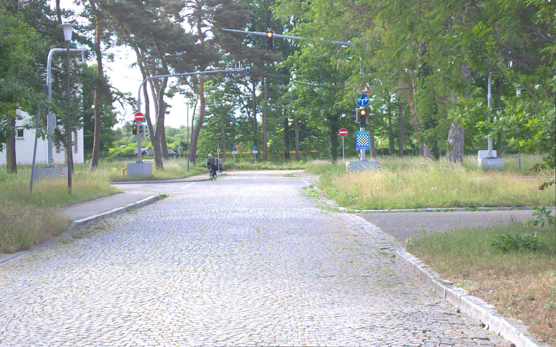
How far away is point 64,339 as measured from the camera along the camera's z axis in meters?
8.20

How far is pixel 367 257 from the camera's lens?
14.8m

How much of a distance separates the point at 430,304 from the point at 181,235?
831 cm

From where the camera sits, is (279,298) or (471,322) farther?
(279,298)

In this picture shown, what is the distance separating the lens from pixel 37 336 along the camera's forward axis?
27.5 feet

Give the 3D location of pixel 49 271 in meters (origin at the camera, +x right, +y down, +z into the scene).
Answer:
(-3.05, 1.36, 13.40)

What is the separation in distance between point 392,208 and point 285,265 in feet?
43.4

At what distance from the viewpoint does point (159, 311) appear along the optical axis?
9559mm

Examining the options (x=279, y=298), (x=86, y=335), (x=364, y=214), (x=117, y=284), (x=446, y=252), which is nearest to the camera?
(x=86, y=335)

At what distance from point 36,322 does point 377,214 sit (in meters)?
16.4

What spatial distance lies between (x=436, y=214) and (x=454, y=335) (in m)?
15.5

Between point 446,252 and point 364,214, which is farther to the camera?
point 364,214

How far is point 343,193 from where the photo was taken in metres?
33.3

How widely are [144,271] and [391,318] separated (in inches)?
189

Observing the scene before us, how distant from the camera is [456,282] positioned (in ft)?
37.3

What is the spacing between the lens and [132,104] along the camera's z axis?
216ft

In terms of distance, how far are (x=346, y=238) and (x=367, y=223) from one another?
380 centimetres

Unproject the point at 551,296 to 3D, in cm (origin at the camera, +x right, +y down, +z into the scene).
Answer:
(248, 113, 894)

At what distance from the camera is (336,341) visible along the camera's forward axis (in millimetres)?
8086

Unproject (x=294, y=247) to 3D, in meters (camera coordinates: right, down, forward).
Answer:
(0.29, 1.25, 15.95)

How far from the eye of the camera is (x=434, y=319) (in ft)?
29.7

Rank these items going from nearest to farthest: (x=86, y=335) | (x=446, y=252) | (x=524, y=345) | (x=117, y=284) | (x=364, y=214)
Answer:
1. (x=524, y=345)
2. (x=86, y=335)
3. (x=117, y=284)
4. (x=446, y=252)
5. (x=364, y=214)

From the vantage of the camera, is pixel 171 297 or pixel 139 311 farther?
pixel 171 297
